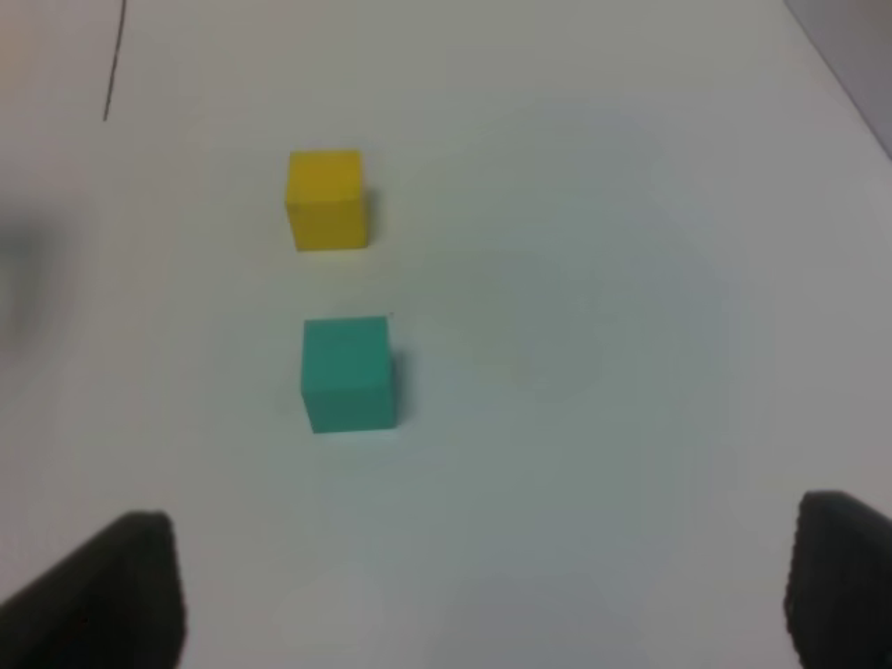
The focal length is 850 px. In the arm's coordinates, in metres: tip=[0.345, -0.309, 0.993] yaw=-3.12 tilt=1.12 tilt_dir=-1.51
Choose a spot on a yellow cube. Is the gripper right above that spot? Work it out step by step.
Yellow cube: pixel (328, 201)
Spot straight below the gripper: below the image
Offset right in the image ≈ -0.070 m
Offset up in the image ≈ 0.293 m
Image right, in the arm's axes = (cos(yaw), sin(yaw)) = (cos(-3.12), sin(-3.12)) = (-1.000, -0.022)
Image up, in the arm's axes = (-sin(yaw), cos(yaw)) = (0.022, -1.000)
Move = offset right × image right + offset up × image up = -0.070 × (-1.000, -0.022) + 0.293 × (0.022, -1.000) = (0.076, -0.291) m
Goal = tip + move = (0.345, -0.309) + (0.076, -0.291) = (0.421, -0.600) m
Distance to move = √(0.076² + (-0.291)²) = 0.301 m
Lined up (within 0.02 m)? 0.301 ≥ 0.02, so no
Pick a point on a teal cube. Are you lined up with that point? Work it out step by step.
Teal cube: pixel (346, 372)
Spot straight below the gripper: below the image
Offset right in the image ≈ -0.053 m
Offset up in the image ≈ 0.177 m
Image right, in the arm's axes = (cos(yaw), sin(yaw)) = (cos(-3.12), sin(-3.12)) = (-1.000, -0.022)
Image up, in the arm's axes = (-sin(yaw), cos(yaw)) = (0.022, -1.000)
Move = offset right × image right + offset up × image up = -0.053 × (-1.000, -0.022) + 0.177 × (0.022, -1.000) = (0.057, -0.176) m
Goal = tip + move = (0.345, -0.309) + (0.057, -0.176) = (0.402, -0.485) m
Distance to move = √(0.057² + (-0.176)²) = 0.185 m
Lined up (within 0.02 m)? 0.185 ≥ 0.02, so no
